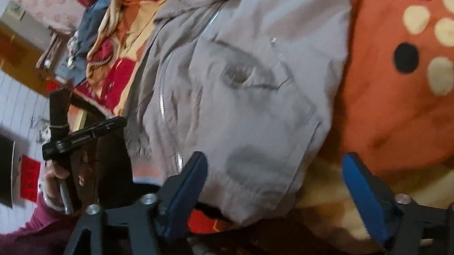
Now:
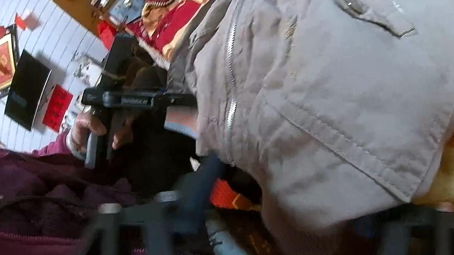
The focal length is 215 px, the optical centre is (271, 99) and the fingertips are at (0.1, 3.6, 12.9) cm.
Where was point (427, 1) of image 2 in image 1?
[304, 43]
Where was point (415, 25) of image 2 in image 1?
[293, 72]
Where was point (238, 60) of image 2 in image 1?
[171, 125]
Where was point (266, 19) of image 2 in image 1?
[182, 91]
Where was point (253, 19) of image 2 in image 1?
[173, 93]
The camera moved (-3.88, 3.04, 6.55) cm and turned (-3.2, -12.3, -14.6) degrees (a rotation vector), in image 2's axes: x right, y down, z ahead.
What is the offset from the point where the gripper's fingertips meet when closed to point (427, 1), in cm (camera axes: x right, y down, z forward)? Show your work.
In image 1: (304, 43)
Lens distortion: too large to triangulate
Estimated depth ≈ 13.1 cm
Right of the camera ≈ 13.1 cm
Down from the camera ≈ -8.3 cm
From the fingertips = (right, down, depth) - fingertips = (13.1, -8.3, 13.1) - (0.1, 3.6, 12.9) = (13.0, -11.9, 0.2) cm
Between the fingers? no
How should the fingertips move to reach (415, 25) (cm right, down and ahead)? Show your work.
In image 1: (293, 72)
Lens distortion: too large to triangulate
Estimated depth ≈ 12.8 cm
Right of the camera ≈ 10.9 cm
Down from the camera ≈ -5.6 cm
From the fingertips = (right, down, depth) - fingertips = (10.9, -5.6, 12.8) - (0.1, 3.6, 12.9) = (10.8, -9.2, -0.1) cm
Between the fingers? no
